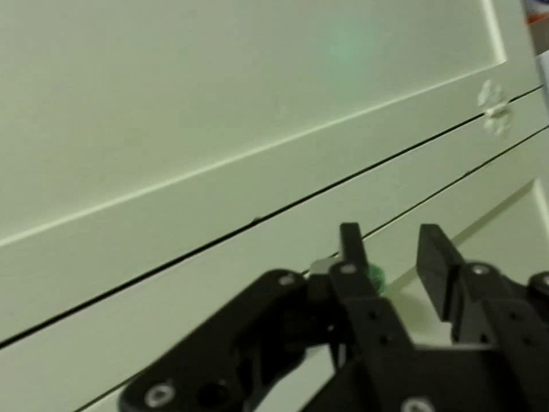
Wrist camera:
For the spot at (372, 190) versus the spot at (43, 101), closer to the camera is the spot at (43, 101).
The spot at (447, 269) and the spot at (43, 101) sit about 218 millimetres from each other.
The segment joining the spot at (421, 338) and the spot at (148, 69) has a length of 316 millimetres.
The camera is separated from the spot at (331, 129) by 328 millimetres.
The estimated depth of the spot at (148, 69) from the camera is 263 millimetres.
